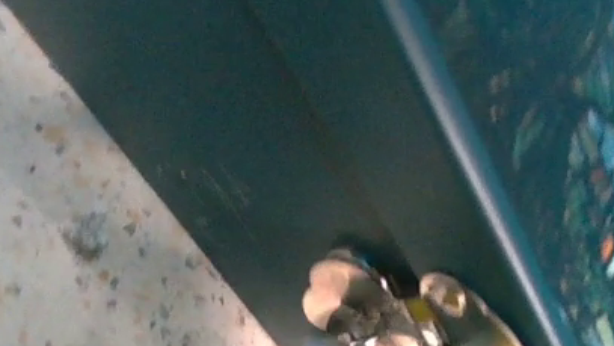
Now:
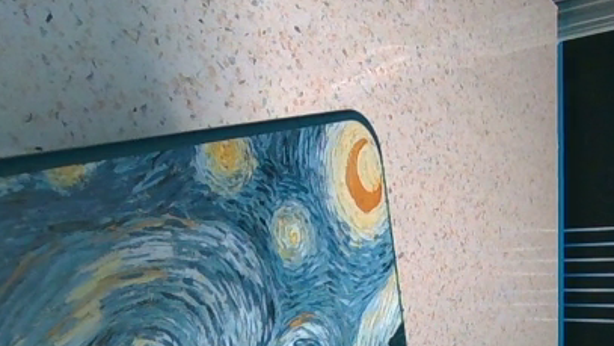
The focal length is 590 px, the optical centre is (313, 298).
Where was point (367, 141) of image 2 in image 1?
out of view
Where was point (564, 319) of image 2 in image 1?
out of view
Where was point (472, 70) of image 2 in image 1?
out of view
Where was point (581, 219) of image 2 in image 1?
out of view
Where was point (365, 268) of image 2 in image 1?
out of view
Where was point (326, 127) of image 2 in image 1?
out of view
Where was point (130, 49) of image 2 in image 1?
out of view
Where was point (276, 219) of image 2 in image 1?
out of view
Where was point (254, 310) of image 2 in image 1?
out of view
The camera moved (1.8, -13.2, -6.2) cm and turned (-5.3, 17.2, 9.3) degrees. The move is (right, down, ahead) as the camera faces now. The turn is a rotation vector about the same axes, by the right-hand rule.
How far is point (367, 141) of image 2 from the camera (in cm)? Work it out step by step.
Match in image 1: out of view, so can't triangulate
Estimated depth ≈ 16.2 cm
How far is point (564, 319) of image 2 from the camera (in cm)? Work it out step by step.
Match in image 1: out of view, so can't triangulate
Estimated depth ≈ 73.2 cm
